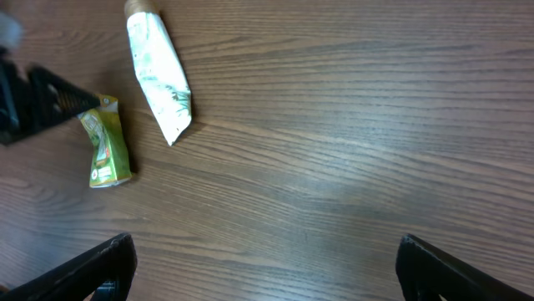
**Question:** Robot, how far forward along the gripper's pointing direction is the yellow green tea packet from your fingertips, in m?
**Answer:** Roughly 0.262 metres ahead of the tips.

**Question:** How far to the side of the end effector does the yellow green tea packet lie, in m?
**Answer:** Roughly 0.219 metres left for the yellow green tea packet.

